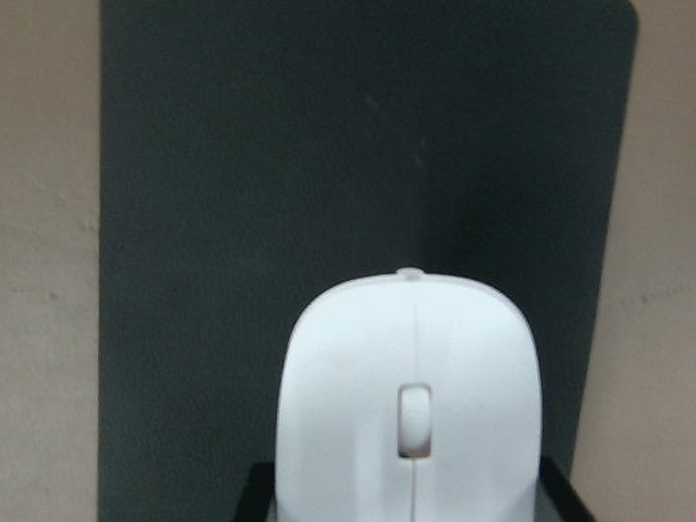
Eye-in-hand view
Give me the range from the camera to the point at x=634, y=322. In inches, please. 8.2 inches
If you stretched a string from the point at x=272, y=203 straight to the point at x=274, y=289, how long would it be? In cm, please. 2.8 centimeters
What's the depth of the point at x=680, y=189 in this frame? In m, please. 0.199 meters
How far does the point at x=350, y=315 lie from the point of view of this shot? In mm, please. 137 millimeters
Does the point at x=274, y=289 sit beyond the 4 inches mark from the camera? yep
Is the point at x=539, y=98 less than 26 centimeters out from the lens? yep
